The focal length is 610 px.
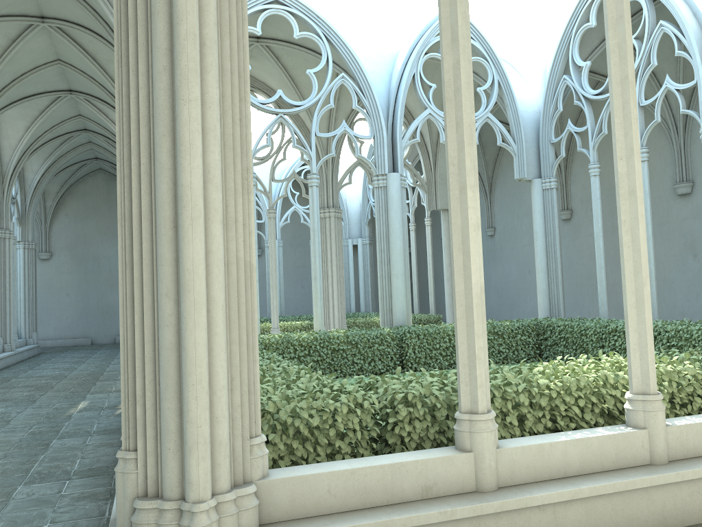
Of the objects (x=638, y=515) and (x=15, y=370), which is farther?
(x=15, y=370)

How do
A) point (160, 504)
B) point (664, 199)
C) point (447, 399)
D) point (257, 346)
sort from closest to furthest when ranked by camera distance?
point (160, 504)
point (257, 346)
point (447, 399)
point (664, 199)

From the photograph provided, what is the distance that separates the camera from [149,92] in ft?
10.2

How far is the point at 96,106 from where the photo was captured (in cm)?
1814

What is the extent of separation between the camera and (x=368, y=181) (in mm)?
17677

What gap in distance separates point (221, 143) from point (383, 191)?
31.5ft

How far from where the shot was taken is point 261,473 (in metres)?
3.22

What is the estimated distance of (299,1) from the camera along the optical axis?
12250mm

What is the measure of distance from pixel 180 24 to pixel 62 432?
6.30m

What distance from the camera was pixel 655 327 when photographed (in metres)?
9.65

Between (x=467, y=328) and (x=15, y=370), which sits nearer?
(x=467, y=328)

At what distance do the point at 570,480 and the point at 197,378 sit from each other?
7.68 ft

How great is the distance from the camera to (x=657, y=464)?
3951mm

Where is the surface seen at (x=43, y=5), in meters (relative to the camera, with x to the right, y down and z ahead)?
(-6.28, -5.27, 12.41)

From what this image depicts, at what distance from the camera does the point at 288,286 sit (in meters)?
29.5

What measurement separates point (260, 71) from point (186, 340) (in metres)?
14.4

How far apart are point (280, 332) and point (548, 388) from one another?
41.4 feet

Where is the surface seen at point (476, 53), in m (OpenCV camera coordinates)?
(2.92, -4.89, 14.18)

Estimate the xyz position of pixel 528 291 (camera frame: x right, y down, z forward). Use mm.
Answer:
(6360, 997, 21820)

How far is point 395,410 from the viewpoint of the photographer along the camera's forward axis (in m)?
3.93

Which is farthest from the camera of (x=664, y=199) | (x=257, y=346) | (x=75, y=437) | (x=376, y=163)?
(x=664, y=199)

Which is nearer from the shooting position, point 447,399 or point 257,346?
point 257,346

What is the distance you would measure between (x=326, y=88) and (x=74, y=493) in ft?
30.7
